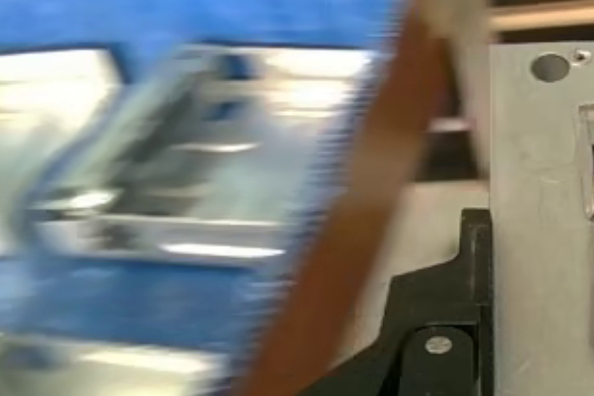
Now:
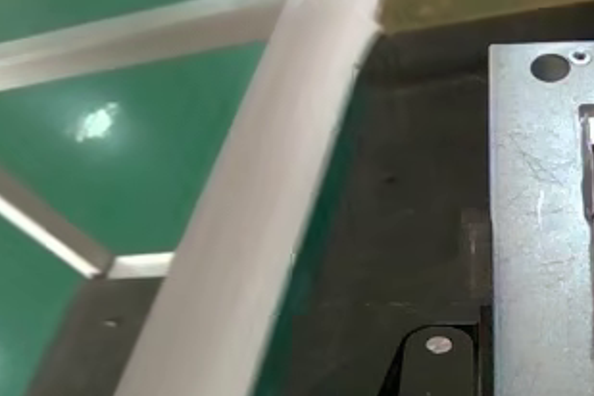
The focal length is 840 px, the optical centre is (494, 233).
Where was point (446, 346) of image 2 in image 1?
on the gripper
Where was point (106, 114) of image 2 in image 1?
hidden
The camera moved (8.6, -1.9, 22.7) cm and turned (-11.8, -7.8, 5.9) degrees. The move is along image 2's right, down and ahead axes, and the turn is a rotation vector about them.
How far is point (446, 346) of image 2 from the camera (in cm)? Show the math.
Same point in image 1: it moves with the camera, so can't triangulate
Estimated depth ~ 12.3 cm
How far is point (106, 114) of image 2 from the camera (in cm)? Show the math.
Same point in image 1: hidden, so can't triangulate
Estimated depth ~ 94.1 cm
